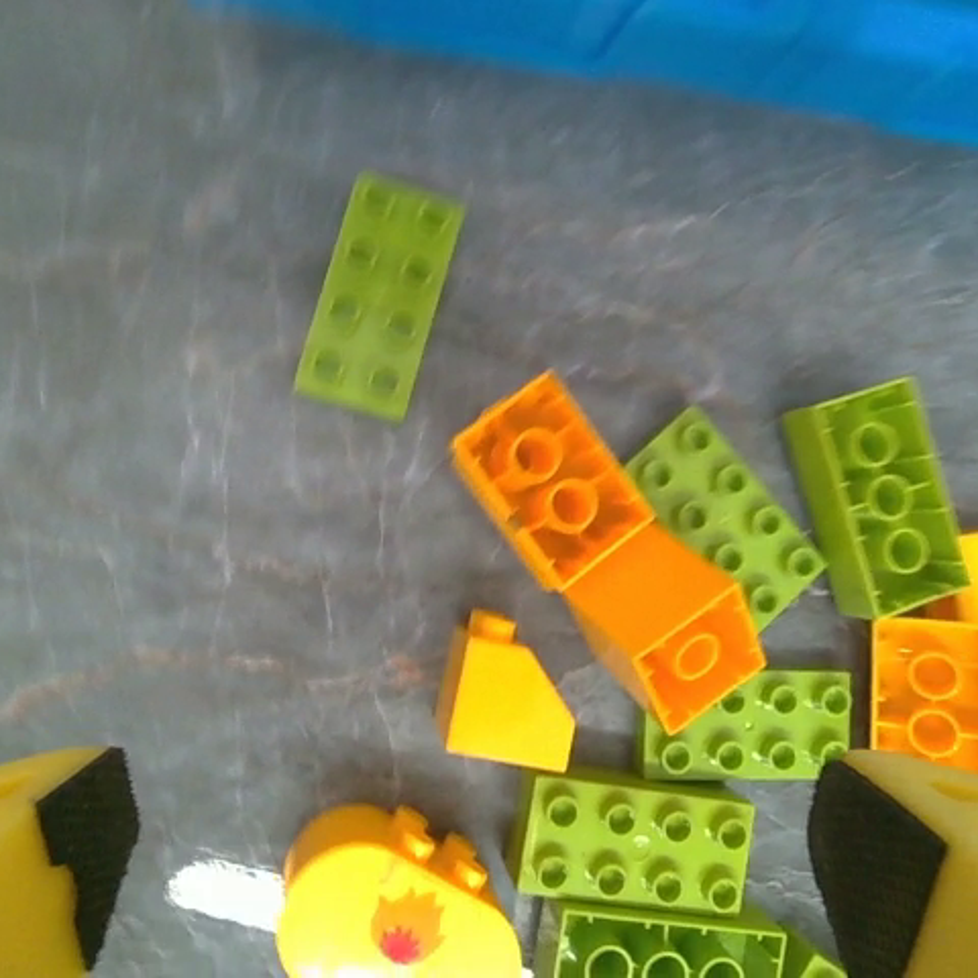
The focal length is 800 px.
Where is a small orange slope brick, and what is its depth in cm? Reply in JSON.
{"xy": [502, 695], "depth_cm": 20.1}
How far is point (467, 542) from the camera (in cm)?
23.3
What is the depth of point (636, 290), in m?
0.24
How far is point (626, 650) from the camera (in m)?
0.19
